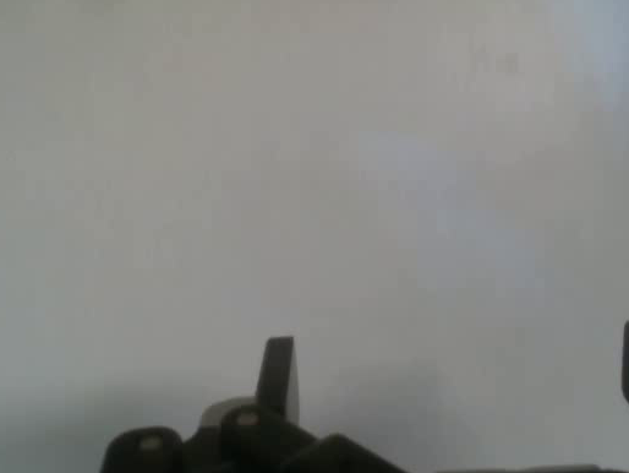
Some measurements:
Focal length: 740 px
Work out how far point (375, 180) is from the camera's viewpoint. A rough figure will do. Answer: Approx. 34 cm.
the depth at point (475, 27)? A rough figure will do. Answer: Approx. 34 cm.
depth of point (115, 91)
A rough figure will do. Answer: Approx. 33 cm.
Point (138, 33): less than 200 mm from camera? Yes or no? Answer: No.
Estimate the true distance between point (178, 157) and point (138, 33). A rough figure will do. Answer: Approx. 6 cm.
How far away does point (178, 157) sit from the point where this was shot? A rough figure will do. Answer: Approx. 33 cm.
